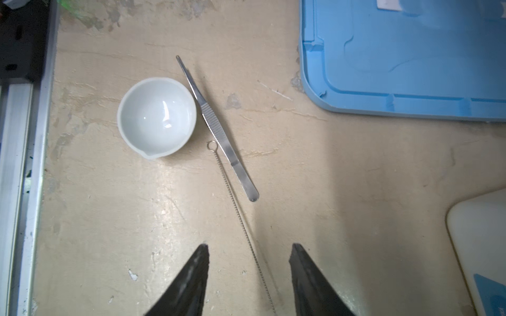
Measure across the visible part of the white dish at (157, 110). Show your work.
True size ≈ 6.5 cm
Edges: (128, 145), (186, 88)
Size in the image = √((186 - 128)² + (145 - 88)²) = 81 px
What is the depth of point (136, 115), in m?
0.164
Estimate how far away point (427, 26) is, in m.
0.188
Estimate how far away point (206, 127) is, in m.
0.173
